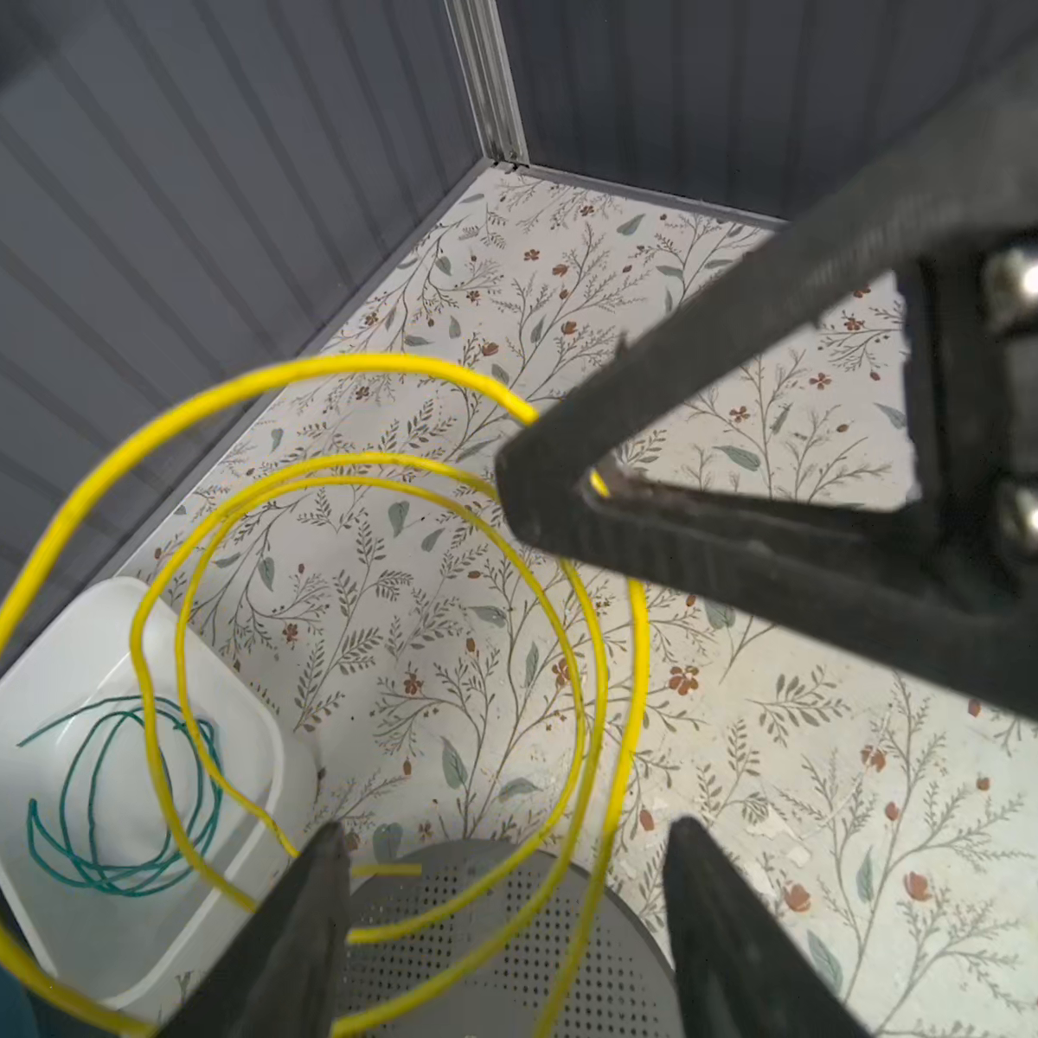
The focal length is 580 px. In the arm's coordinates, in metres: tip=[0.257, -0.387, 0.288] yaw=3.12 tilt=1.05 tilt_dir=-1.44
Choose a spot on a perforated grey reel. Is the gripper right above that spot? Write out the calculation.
Perforated grey reel: pixel (622, 1000)
Going straight down, the gripper lands at: (631, 895)
Offset right in the image ≈ -0.003 m
Offset up in the image ≈ -0.037 m
Image right, in the arm's axes = (cos(yaw), sin(yaw)) = (cos(3.12), sin(3.12)) = (-1.000, 0.022)
Image up, in the arm's axes = (-sin(yaw), cos(yaw)) = (-0.022, -1.000)
Move = offset right × image right + offset up × image up = -0.003 × (-1.000, 0.022) + (-0.037) × (-0.022, -1.000) = (0.004, 0.037) m
New position = tip + move = (0.257, -0.387) + (0.004, 0.037) = (0.261, -0.350) m
Distance to move = √(0.004² + 0.037²) = 0.037 m
Lined up (within 0.02 m)? 0.037 ≥ 0.02, so no
